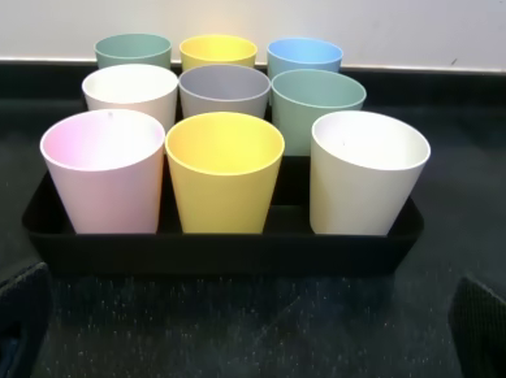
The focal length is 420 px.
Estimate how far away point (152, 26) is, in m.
0.45
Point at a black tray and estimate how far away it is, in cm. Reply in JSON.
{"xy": [282, 252], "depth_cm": 26.6}
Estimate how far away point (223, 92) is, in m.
0.37
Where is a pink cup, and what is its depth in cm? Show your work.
Pixel: (103, 143)
Edge pixels: (102, 109), (102, 231)
Size in the image = 231 - 109 = 122 px
Physical size ≈ 8.2 cm
Depth = focal length · physical size / size in the image = 420 · 8.2 / 122 = 28.2 cm
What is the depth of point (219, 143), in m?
0.30
